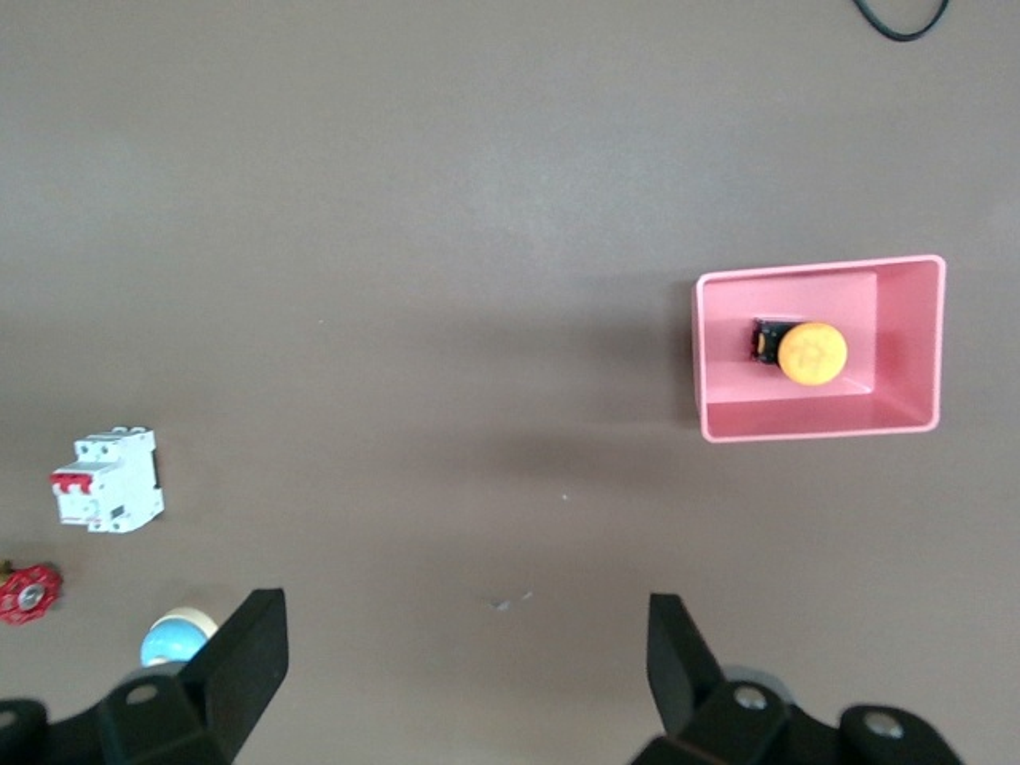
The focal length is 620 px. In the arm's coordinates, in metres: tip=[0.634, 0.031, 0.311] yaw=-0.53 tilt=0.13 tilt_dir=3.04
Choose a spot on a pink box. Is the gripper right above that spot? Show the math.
Pink box: at (883, 303)
Spot straight below the gripper: (546, 391)
Gap right in the image ~ 0.237 m
Gap up in the image ~ 0.067 m
Image right, in the arm's axes = (cos(yaw), sin(yaw)) = (cos(-0.53), sin(-0.53)) = (0.863, -0.506)
Image up, in the arm's axes = (-sin(yaw), cos(yaw)) = (0.506, 0.863)
Move = gap right * image right + gap up * image up = 0.237 * (0.863, -0.506) + 0.067 * (0.506, 0.863) = (0.238, -0.062) m
New position = tip + move = (0.634, 0.031) + (0.238, -0.062) = (0.872, -0.031) m
Length of the move = sqrt(0.238**2 + (-0.062)**2) = 0.246 m
Lined up (within 0.02 m)? 0.246 >= 0.02, so no
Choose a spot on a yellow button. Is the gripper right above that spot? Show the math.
Yellow button: at (813, 349)
Spot straight below the gripper: (546, 391)
Gap right in the image ~ 0.167 m
Gap up in the image ~ 0.043 m
Image right, in the arm's axes = (cos(yaw), sin(yaw)) = (cos(-0.53), sin(-0.53)) = (0.863, -0.506)
Image up, in the arm's axes = (-sin(yaw), cos(yaw)) = (0.506, 0.863)
Move = gap right * image right + gap up * image up = 0.167 * (0.863, -0.506) + 0.043 * (0.506, 0.863) = (0.166, -0.047) m
New position = tip + move = (0.634, 0.031) + (0.166, -0.047) = (0.800, -0.016) m
Length of the move = sqrt(0.166**2 + (-0.047)**2) = 0.173 m
Lined up (within 0.02 m)? 0.173 >= 0.02, so no
